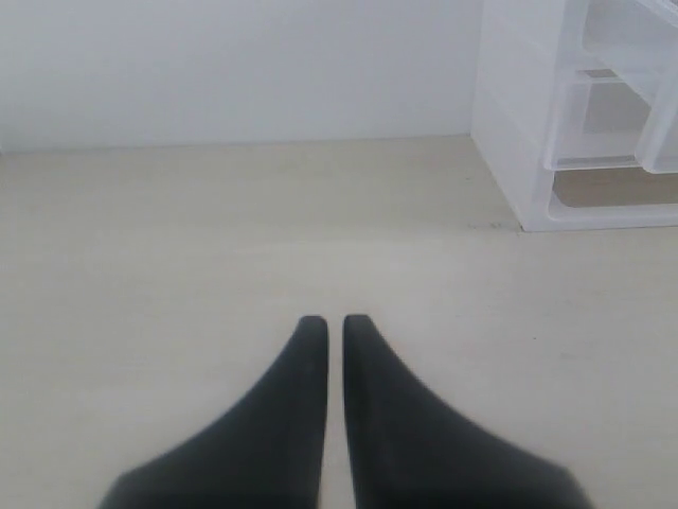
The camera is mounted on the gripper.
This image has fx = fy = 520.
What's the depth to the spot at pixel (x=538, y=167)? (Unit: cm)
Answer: 46.0 centimetres.
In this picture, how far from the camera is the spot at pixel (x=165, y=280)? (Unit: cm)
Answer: 43.9 centimetres.
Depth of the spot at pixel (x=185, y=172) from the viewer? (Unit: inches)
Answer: 24.1 inches.
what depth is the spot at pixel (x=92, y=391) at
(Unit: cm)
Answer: 34.3 centimetres.
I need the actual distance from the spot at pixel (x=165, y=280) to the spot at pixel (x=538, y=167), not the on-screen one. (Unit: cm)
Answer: 33.6 centimetres.
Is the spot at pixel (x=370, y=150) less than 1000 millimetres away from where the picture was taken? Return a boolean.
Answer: True
